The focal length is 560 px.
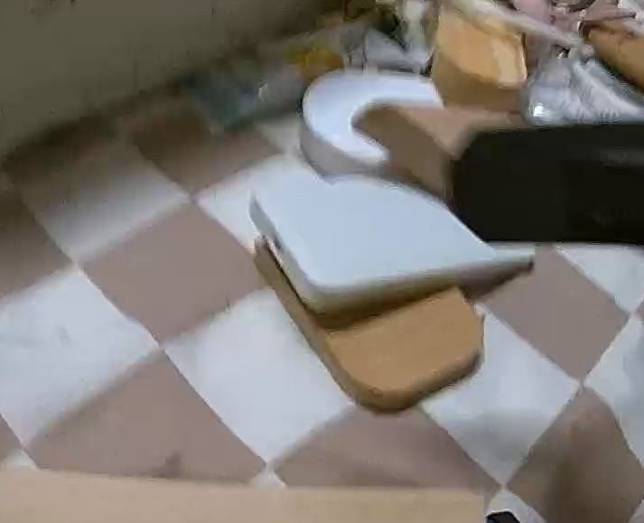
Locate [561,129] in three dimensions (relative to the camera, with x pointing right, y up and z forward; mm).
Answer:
(35, 20, 74)

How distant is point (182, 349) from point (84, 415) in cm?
2.8

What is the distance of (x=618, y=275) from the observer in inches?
6.58

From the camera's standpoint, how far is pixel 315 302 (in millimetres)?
126

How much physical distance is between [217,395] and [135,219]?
0.197 feet

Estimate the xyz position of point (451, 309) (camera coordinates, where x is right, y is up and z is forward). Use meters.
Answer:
(0.033, -0.011, 0.140)

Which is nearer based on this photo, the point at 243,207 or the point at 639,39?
the point at 243,207

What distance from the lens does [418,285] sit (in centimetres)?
13.8

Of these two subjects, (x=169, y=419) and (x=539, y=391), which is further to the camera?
(x=539, y=391)

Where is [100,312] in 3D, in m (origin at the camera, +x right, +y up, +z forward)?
(-0.054, -0.012, 0.129)

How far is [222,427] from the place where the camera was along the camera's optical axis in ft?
0.377

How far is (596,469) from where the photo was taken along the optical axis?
0.123 m

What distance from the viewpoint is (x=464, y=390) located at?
0.132m

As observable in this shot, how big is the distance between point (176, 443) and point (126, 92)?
4.75 inches

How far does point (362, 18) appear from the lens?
0.671ft

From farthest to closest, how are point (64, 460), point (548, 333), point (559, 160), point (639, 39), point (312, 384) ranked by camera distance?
point (639, 39) → point (548, 333) → point (312, 384) → point (64, 460) → point (559, 160)

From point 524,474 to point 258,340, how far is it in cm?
7.2

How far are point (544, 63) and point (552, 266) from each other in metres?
0.121

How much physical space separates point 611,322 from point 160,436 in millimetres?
134

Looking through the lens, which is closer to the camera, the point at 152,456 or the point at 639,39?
the point at 152,456

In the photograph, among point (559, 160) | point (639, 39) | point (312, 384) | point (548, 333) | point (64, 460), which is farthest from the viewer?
point (639, 39)

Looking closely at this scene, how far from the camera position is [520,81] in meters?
0.197

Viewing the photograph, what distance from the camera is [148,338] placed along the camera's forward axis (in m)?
0.126
